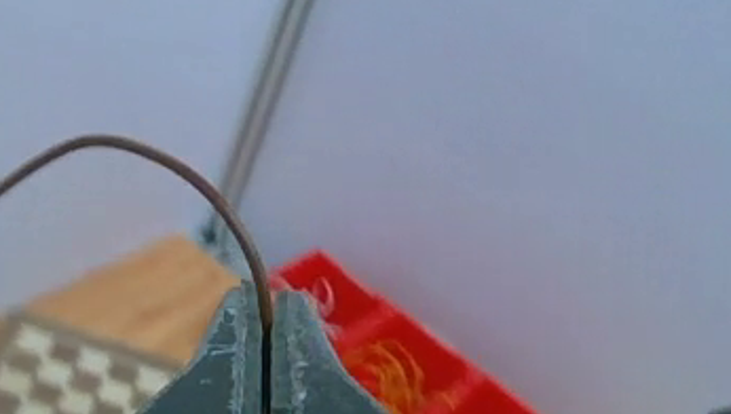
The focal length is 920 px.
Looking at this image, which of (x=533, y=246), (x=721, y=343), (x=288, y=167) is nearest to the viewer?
(x=721, y=343)

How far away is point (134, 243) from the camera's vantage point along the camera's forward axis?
108.3cm

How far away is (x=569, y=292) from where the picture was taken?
102.3 centimetres

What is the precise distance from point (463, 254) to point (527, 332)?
11.3 cm

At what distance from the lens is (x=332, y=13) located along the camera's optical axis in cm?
106.4

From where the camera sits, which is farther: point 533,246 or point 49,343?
point 533,246

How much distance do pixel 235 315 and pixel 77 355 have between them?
2.702ft

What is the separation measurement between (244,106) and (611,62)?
0.442 meters

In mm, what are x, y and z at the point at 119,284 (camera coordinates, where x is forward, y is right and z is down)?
(1042, -288, 90)

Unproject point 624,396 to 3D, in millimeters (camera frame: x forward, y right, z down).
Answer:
(1028, 278, 206)

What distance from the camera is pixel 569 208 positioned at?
99.5cm

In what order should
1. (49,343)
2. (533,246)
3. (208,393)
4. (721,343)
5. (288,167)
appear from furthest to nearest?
(288,167)
(533,246)
(721,343)
(49,343)
(208,393)

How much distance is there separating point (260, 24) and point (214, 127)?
13.7 centimetres

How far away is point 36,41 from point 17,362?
31.4 cm

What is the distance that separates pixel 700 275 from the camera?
0.952 meters

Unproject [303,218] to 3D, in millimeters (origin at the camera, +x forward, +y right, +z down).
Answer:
(1169, -83, 15)

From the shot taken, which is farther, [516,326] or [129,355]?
[516,326]

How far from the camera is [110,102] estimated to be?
34.95 inches

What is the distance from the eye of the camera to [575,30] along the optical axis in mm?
938

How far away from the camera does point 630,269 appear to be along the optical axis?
98.3 centimetres

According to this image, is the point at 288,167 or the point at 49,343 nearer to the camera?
the point at 49,343

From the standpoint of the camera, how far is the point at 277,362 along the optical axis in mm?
110

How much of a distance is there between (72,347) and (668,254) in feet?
1.999
